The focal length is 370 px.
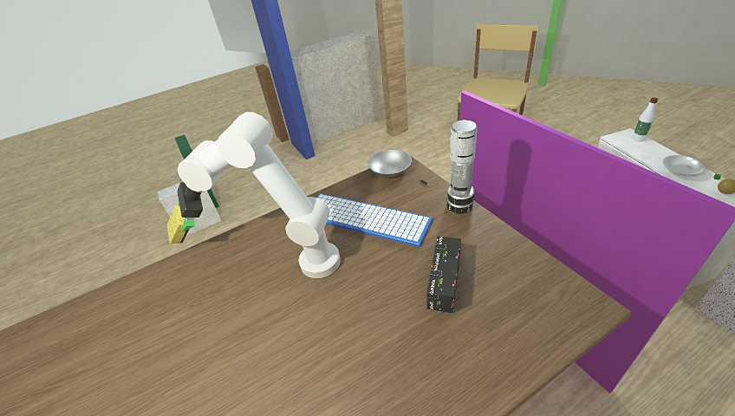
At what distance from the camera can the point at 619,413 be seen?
147.5cm

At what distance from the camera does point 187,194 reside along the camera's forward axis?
1045 millimetres

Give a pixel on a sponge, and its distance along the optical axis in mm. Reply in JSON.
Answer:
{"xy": [176, 226], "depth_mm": 1117}

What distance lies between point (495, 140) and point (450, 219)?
19.03 inches

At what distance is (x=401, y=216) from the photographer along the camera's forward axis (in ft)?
4.045

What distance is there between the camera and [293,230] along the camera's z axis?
98.5 centimetres

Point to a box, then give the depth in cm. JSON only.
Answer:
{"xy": [444, 275], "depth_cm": 96.2}

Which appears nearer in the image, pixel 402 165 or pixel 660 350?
pixel 402 165

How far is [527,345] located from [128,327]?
1.054m

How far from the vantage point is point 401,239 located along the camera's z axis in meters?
1.156

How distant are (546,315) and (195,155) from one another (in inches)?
38.01

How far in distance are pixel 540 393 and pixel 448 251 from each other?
0.992 meters

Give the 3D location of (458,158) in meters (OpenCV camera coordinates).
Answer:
(0.268, -0.148, 1.104)

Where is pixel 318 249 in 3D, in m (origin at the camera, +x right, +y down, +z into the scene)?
(-0.138, 0.116, 1.051)

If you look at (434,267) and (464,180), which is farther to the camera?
(464,180)

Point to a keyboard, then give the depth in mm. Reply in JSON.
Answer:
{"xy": [377, 220], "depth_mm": 1230}

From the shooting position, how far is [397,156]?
1.495 meters

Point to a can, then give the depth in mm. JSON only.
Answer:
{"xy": [463, 141], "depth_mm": 1063}

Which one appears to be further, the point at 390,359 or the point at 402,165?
the point at 402,165

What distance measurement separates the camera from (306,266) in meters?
1.089

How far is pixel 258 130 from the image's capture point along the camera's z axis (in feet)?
2.830
